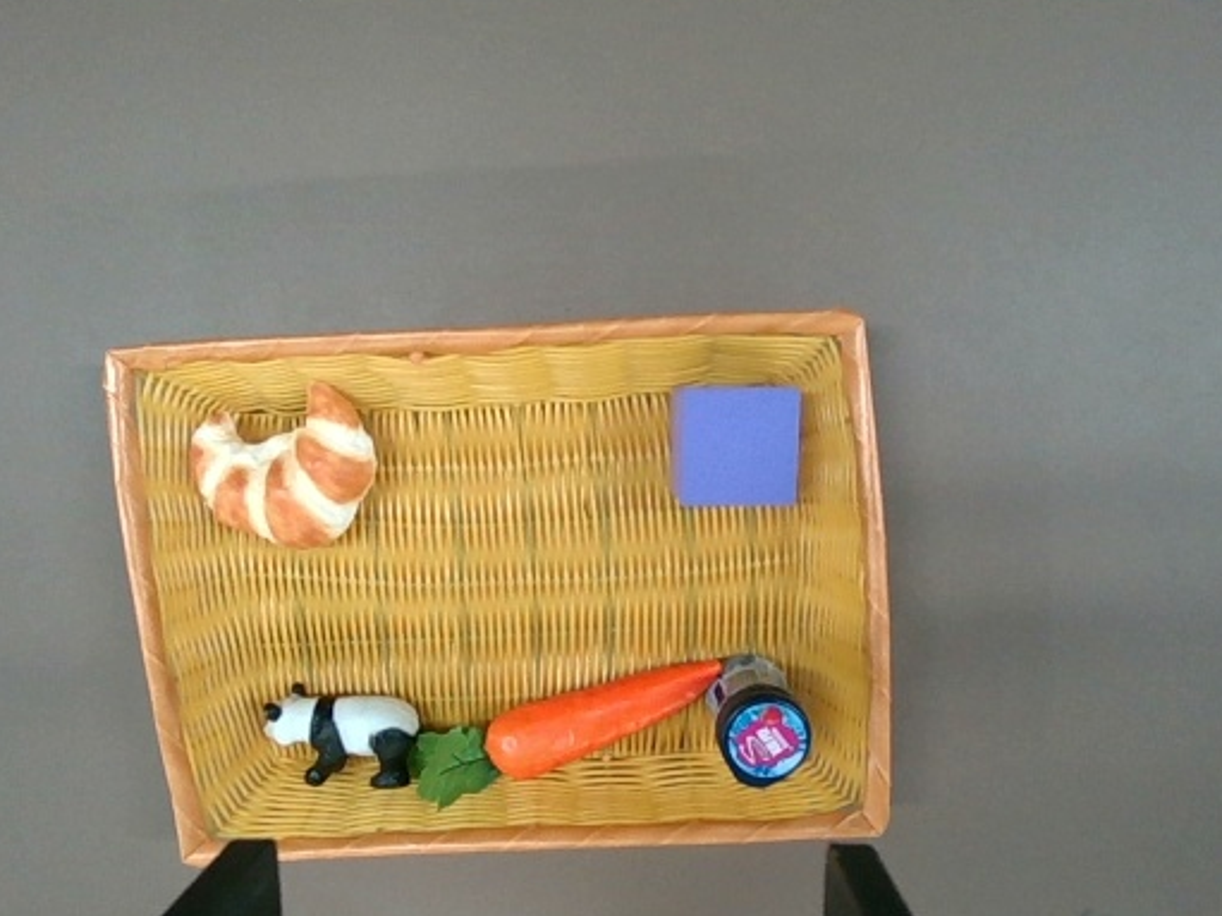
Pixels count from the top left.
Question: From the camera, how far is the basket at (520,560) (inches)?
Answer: Around 21.6 inches

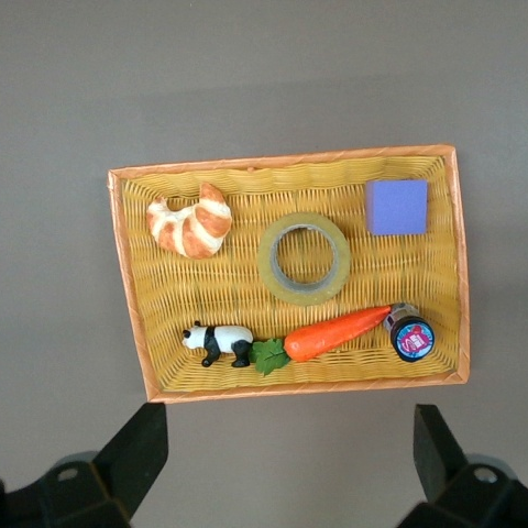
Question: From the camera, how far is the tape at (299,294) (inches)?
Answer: Around 20.1 inches

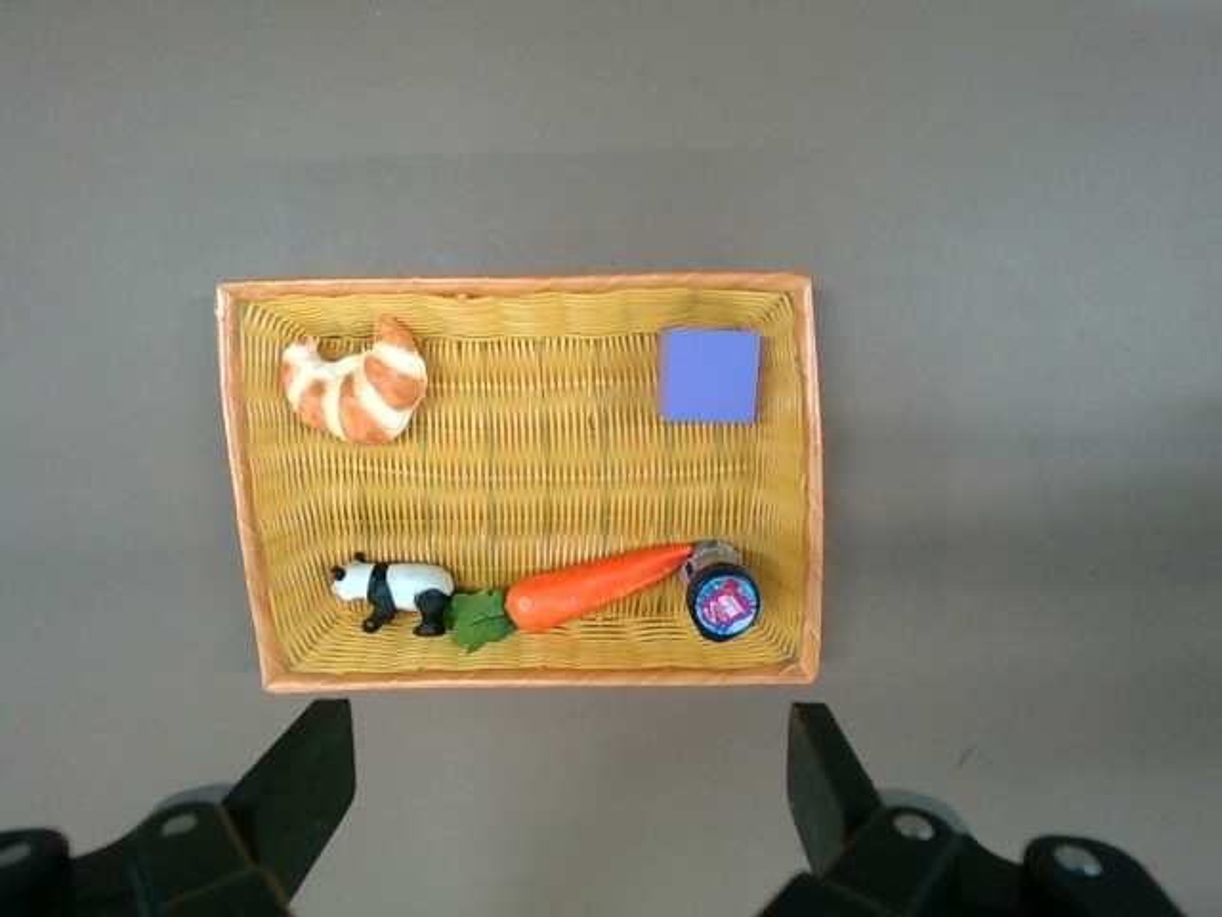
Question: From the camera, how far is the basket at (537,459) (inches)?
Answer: Around 22.0 inches

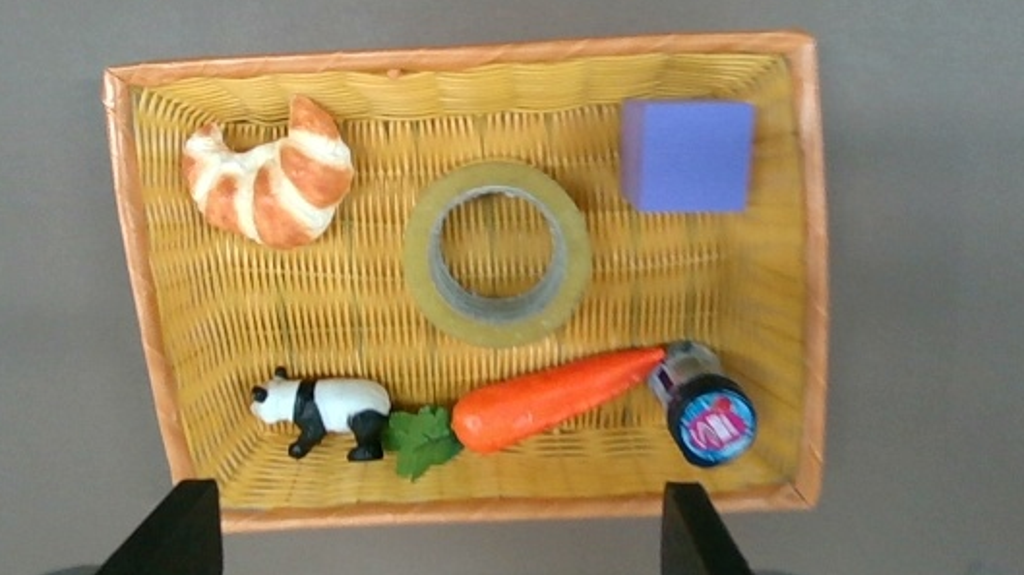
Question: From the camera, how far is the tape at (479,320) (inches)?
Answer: Around 17.6 inches

